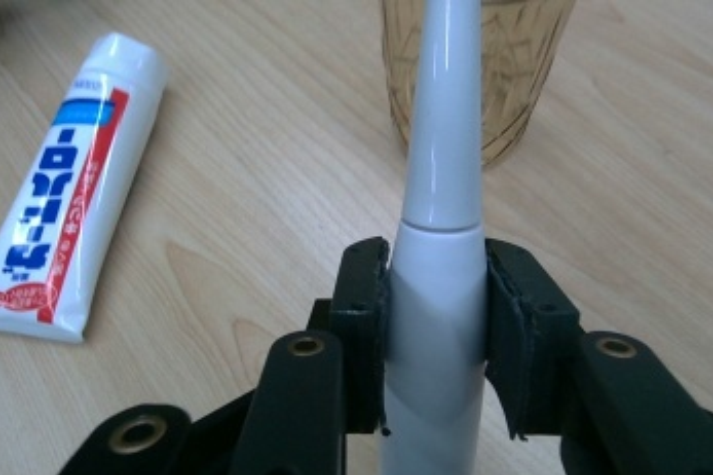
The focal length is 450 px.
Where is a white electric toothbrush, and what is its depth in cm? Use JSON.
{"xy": [436, 237], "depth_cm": 8.6}
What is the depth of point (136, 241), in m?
0.223
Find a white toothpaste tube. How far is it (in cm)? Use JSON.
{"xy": [54, 237], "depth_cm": 19.8}
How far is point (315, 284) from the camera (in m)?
0.209
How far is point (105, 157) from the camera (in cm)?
21.1
